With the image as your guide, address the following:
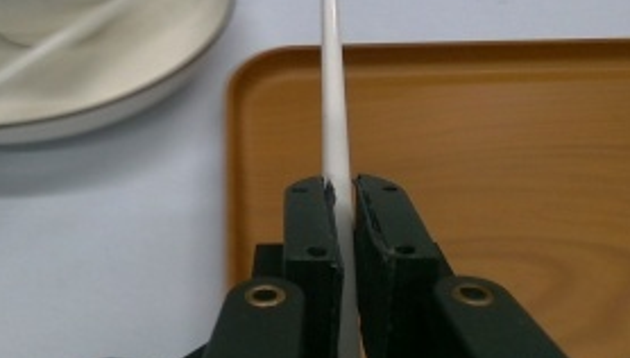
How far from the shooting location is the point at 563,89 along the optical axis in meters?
0.25

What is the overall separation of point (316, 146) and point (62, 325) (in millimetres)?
116

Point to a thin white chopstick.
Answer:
[331, 55]

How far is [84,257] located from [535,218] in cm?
16.9

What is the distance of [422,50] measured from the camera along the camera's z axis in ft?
0.80

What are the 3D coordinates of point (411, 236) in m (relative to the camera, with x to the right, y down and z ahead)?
(0.016, 0.009, 0.081)

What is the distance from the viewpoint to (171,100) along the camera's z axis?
0.737 feet

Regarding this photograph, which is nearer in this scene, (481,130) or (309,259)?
(309,259)

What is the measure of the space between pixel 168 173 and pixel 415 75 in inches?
5.04

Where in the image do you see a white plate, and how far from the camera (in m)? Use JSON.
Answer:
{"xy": [152, 44], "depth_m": 0.238}

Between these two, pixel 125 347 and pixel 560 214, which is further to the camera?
pixel 560 214

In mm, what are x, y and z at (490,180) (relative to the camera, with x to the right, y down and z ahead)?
(71, 1, 204)

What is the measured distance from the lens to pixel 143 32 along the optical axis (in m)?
0.24

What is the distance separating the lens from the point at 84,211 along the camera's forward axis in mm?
181

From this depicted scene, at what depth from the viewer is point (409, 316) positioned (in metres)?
0.08

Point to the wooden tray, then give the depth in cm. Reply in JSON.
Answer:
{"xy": [545, 146], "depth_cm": 22.0}

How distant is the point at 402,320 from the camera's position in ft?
0.25

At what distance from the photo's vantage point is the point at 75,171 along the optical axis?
0.19 metres

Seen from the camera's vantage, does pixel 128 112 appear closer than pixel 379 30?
Yes

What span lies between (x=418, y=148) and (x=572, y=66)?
108 millimetres
